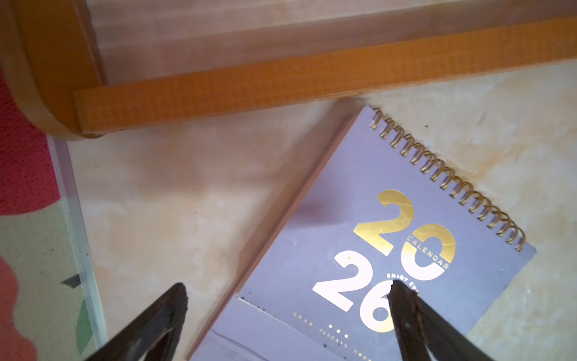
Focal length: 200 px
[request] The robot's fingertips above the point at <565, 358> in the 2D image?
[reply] Yes.
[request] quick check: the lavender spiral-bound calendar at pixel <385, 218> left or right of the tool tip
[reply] Right!
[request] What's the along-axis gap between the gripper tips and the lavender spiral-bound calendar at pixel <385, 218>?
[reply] Around 4.1 cm forward.
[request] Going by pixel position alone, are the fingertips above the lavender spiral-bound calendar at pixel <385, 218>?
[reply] No.
